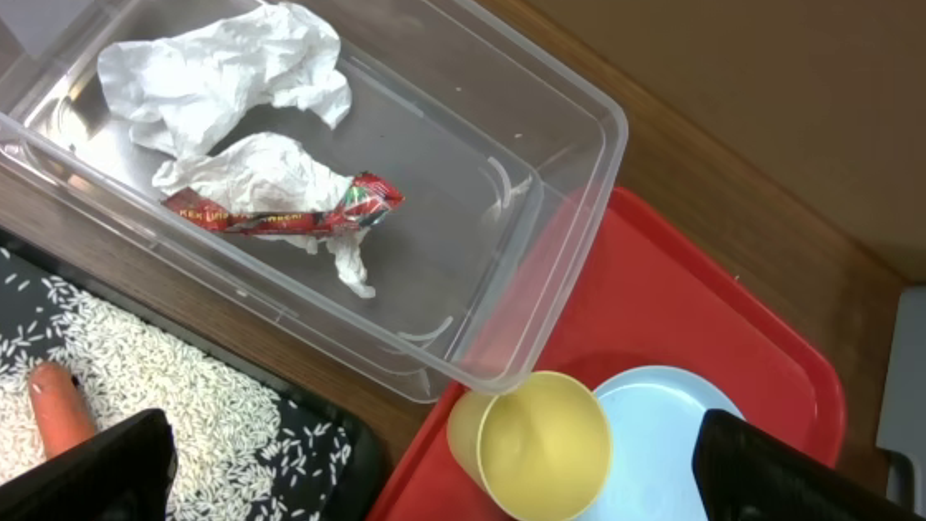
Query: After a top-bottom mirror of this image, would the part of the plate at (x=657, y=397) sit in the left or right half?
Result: right
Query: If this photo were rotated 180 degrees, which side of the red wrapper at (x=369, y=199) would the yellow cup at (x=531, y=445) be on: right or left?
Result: left
